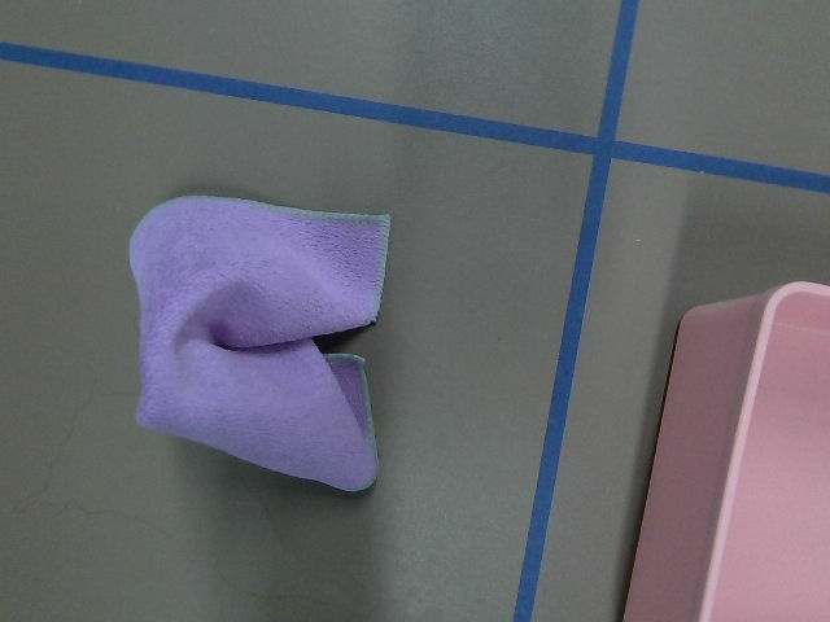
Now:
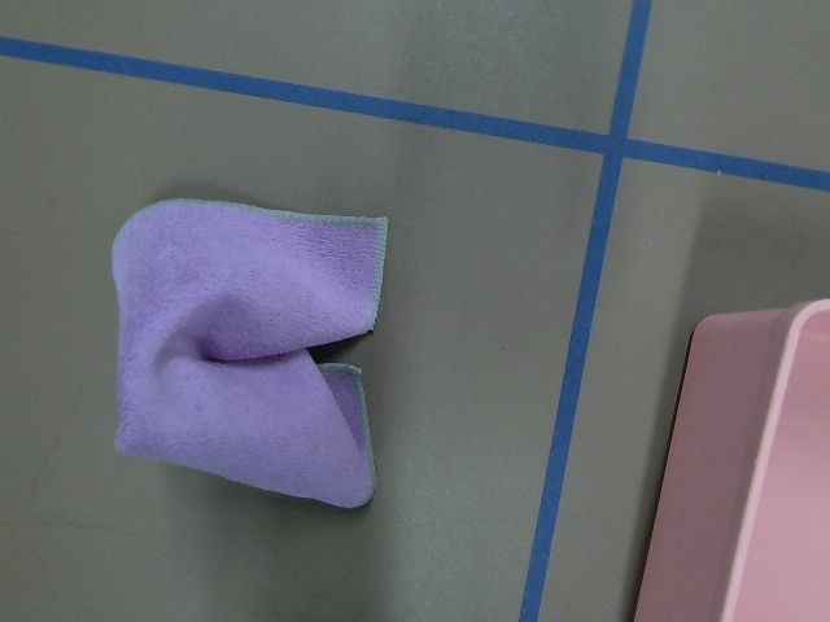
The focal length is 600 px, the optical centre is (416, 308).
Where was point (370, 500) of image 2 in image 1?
[373, 485]
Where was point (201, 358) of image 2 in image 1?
[214, 343]
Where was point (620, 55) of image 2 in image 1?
[607, 63]
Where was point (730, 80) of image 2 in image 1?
[711, 87]
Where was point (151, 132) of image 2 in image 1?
[165, 135]
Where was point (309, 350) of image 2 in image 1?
[315, 340]
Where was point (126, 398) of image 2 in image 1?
[148, 373]
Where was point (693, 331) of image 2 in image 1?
[679, 321]
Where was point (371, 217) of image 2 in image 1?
[374, 214]
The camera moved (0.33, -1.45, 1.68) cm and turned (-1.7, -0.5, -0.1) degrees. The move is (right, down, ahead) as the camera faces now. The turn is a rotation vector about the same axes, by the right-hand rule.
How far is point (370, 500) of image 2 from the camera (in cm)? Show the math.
Match in image 1: (373, 485)
Lens distortion: small
Without the rotation = (373, 485) rotated by (1.7, 0.5, 0.1) degrees = (378, 466)
Disparity in y = 466 − 500 = -34 px
Pixels from centre = 466 − 308 = 158 px
Depth = (focal length × move down − pixels from centre × move ahead) / disparity = (600 × (-1.45) − 158 × 1.68) / (-34) = (-870 − 265.44) / (-34) = -1135.44 / (-34) = 33.4 cm
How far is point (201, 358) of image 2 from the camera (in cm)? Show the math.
Match in image 1: (214, 343)
Lens distortion: small
Without the rotation = (214, 343) rotated by (1.7, 0.5, 0.1) degrees = (220, 325)
Disparity in y = 325 − 358 = -33 px
Pixels from centre = 325 − 308 = 17 px
Depth = (focal length × move down − pixels from centre × move ahead) / disparity = (600 × (-1.45) − 17 × 1.68) / (-33) = (-870 − 28.56) / (-33) = -898.56 / (-33) = 27.2 cm
